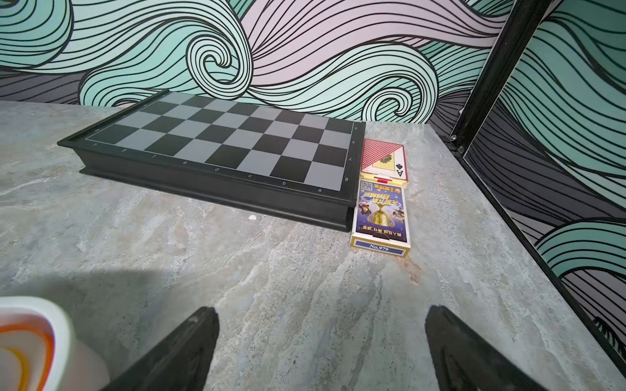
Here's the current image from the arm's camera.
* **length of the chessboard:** 35 cm
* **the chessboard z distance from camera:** 27 cm
